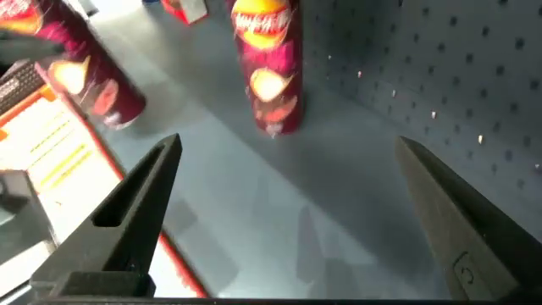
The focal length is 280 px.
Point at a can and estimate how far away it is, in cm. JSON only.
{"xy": [266, 19], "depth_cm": 22.8}
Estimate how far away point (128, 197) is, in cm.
8.8
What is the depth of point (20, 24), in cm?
24.4
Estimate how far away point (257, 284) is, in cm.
27.5
